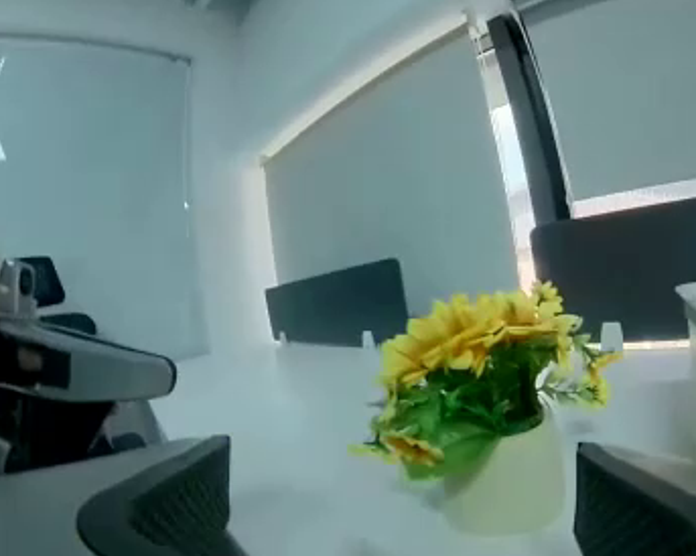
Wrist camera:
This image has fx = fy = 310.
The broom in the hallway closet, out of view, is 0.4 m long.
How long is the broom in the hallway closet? 0.4 m
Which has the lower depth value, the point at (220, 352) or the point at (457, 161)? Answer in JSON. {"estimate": "point at (457, 161)"}
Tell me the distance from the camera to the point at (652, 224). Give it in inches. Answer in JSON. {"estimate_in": 13.4}
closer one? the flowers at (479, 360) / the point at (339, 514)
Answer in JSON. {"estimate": "flowers at (479, 360)"}
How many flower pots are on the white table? There is one flower pot on the table.
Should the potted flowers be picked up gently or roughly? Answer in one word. Gently
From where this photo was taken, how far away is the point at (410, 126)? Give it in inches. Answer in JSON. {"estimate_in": 36.8}
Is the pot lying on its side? No, the pot is standing upright.
